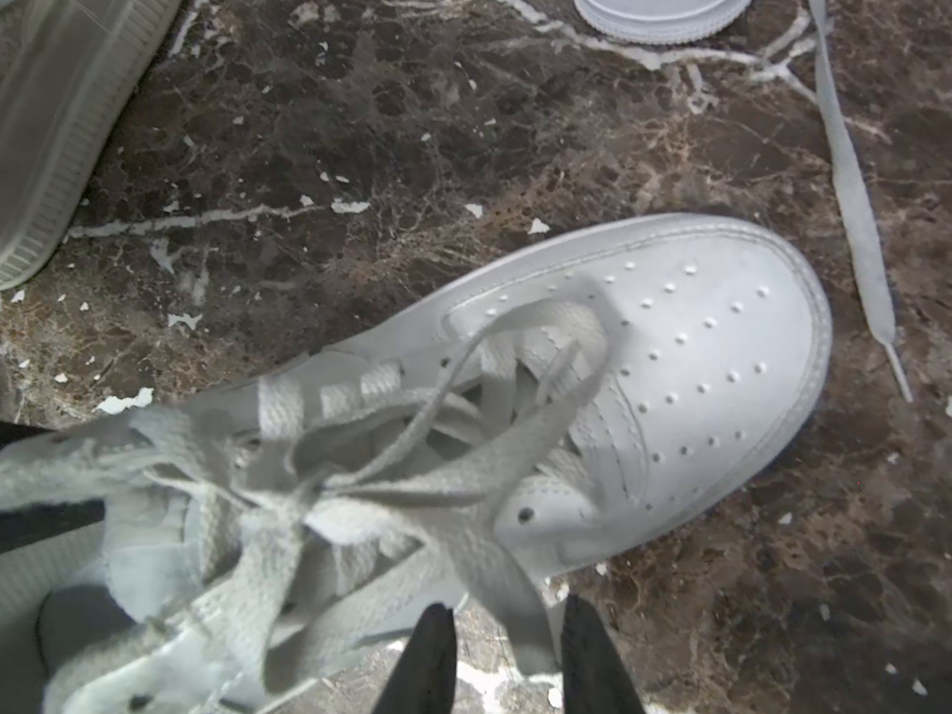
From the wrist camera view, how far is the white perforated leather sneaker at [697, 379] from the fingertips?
3.4 in.

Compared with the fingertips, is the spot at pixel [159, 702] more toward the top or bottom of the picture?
Bottom.

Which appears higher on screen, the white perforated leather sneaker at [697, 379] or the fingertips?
The white perforated leather sneaker at [697, 379].

